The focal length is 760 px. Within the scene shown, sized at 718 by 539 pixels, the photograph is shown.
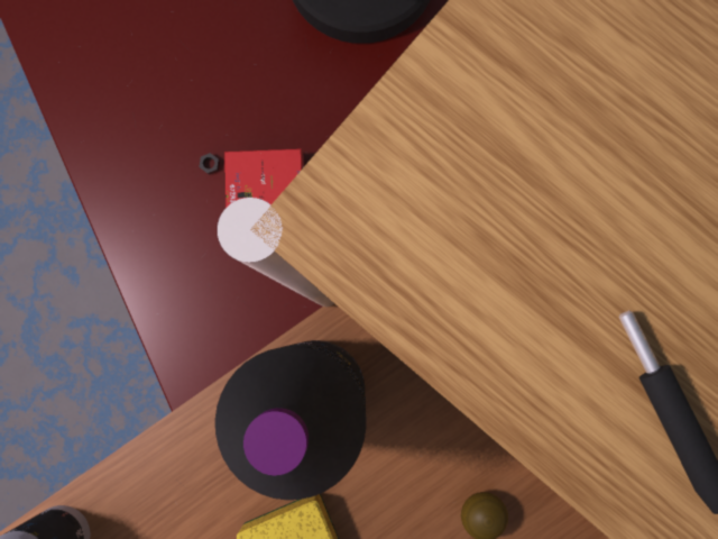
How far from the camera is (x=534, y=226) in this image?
217mm

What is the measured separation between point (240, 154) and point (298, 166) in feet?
0.171

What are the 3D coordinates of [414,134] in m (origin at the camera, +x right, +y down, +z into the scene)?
(0.016, -0.039, 0.219)

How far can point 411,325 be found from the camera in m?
0.215

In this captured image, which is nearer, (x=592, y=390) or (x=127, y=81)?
(x=592, y=390)

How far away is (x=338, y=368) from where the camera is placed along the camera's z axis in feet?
1.436

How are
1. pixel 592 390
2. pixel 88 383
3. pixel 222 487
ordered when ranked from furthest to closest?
pixel 88 383 > pixel 222 487 > pixel 592 390

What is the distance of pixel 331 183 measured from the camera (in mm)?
218

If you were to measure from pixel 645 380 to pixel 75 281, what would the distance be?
4.858ft

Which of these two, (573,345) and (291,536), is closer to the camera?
(573,345)

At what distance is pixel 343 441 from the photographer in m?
0.417

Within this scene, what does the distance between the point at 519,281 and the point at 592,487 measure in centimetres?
6.1

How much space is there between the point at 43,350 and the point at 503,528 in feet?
3.850

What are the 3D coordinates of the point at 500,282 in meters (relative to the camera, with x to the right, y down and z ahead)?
(0.040, 0.004, 0.216)

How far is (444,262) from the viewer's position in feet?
0.710

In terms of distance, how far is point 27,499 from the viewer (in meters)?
1.503

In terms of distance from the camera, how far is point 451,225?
8.55 inches
